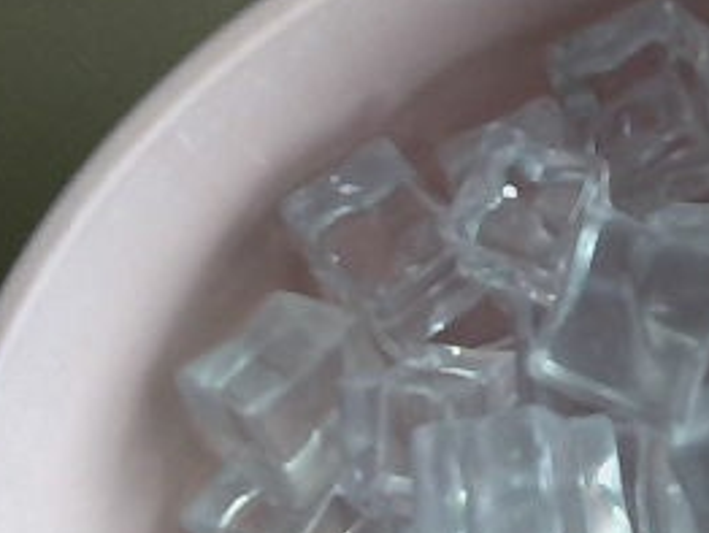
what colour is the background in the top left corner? it's a dark olive green.
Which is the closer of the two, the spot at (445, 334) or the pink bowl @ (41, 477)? The pink bowl @ (41, 477) is the nearer one.
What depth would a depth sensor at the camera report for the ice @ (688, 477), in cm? Maybe 17.0 cm.
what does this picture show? a close-up of clear ice cubes, or cubes that look like ice, piled in a pale pinkish bowl against a dark green background.
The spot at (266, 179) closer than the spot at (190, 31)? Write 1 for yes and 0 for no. 1
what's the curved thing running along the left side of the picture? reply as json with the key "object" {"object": "rim of a bowl"}
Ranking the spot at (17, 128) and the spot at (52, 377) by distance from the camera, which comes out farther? The spot at (17, 128) is the more distant one.
